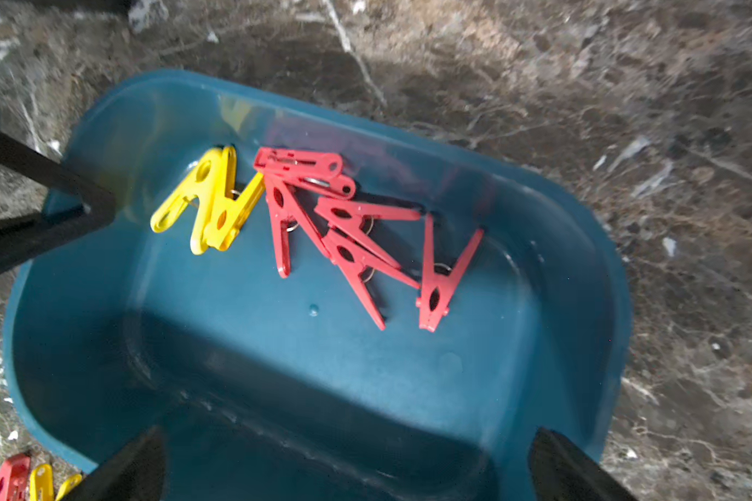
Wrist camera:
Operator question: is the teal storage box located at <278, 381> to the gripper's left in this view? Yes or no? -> yes
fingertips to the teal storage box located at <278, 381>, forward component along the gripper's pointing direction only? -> 0.095 metres
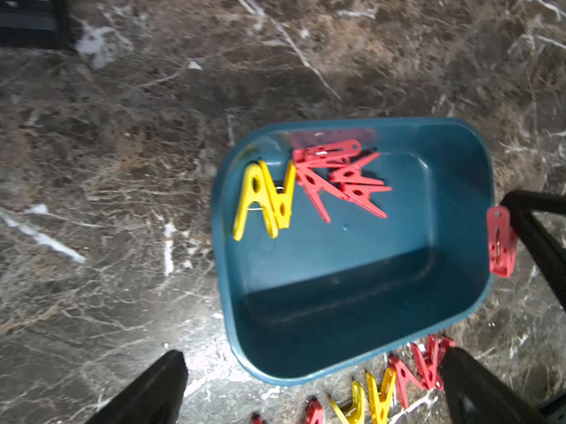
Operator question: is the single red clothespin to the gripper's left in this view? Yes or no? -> no
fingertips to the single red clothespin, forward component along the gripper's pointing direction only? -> 0.098 metres
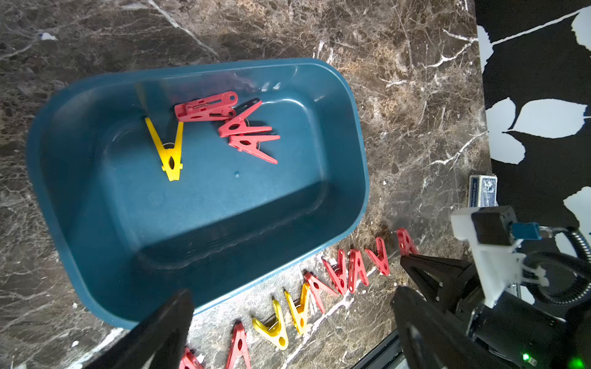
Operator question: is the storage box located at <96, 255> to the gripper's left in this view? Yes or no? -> yes
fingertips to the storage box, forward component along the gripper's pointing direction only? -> 0.044 metres
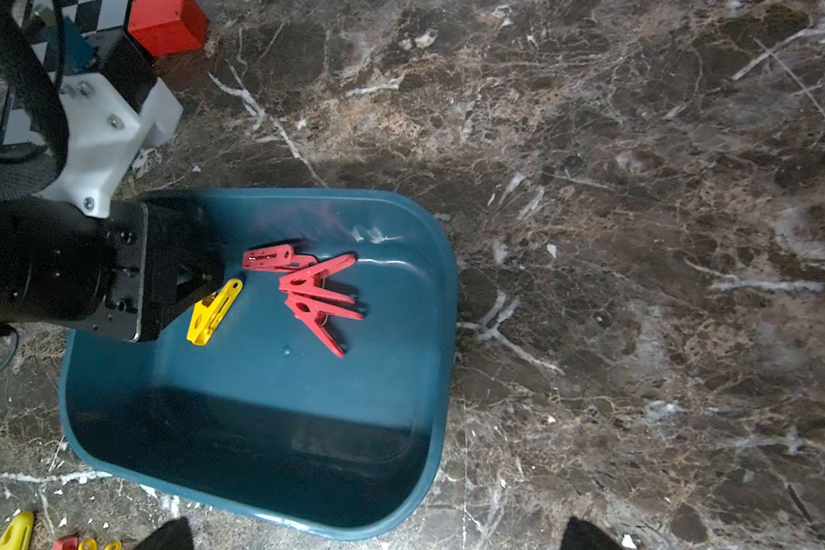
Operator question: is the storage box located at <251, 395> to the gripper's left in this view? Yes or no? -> yes
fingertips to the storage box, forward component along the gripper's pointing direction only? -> 0.158 metres
